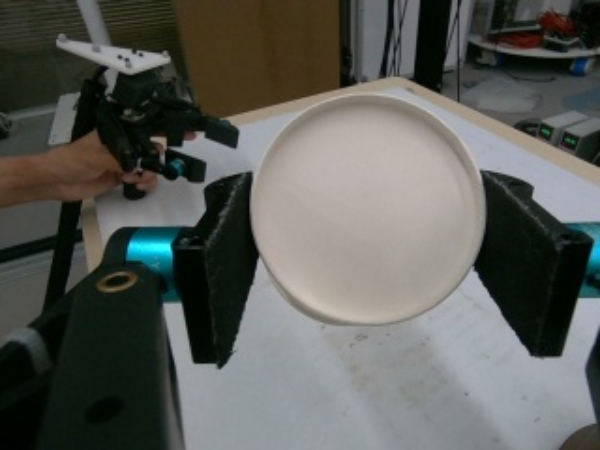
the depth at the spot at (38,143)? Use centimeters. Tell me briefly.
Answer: Somewhere near 243.0 centimeters.
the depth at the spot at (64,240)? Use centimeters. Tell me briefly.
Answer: Somewhere near 50.1 centimeters.
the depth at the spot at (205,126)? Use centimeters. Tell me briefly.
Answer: Somewhere near 45.8 centimeters.
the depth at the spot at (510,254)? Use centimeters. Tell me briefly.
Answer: Somewhere near 8.7 centimeters.
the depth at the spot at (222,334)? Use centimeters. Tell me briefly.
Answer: Somewhere near 8.4 centimeters.
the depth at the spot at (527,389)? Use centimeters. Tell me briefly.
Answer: Somewhere near 26.2 centimeters.
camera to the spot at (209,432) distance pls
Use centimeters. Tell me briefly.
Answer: 26.7 centimeters.
